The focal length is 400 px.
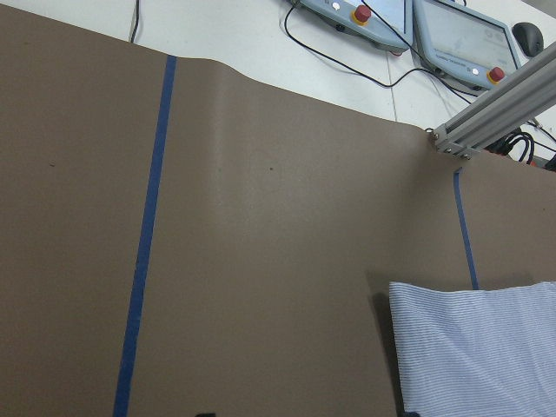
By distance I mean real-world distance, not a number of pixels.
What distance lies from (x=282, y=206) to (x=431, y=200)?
220mm

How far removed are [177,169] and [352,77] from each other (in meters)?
0.448

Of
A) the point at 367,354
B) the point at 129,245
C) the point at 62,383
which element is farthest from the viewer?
the point at 367,354

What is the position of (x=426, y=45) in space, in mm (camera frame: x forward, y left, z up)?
(812, -299, 332)

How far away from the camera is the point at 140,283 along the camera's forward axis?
34.4cm

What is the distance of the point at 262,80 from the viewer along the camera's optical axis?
0.635m

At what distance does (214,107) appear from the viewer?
1.456ft

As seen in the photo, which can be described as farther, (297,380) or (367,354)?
(367,354)

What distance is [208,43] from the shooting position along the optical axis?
2.027 ft

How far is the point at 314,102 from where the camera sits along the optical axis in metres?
0.510

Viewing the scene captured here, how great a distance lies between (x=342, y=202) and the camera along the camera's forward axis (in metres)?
0.469

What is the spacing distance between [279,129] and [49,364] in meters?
0.320

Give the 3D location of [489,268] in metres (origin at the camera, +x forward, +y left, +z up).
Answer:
(0.529, -0.277, -0.075)

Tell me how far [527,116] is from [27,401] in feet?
1.917

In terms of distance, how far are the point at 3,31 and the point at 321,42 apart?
1.655ft

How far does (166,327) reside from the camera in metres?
0.340

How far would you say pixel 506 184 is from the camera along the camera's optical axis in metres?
0.613

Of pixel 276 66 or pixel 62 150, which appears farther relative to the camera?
pixel 276 66

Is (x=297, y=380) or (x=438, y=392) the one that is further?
(x=438, y=392)

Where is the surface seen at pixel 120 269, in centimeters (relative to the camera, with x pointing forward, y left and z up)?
(34.2, 13.4, -5.0)

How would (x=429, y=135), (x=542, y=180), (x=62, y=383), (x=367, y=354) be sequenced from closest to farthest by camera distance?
(x=62, y=383) < (x=367, y=354) < (x=429, y=135) < (x=542, y=180)

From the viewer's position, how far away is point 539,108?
48.0cm

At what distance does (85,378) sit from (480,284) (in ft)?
1.491
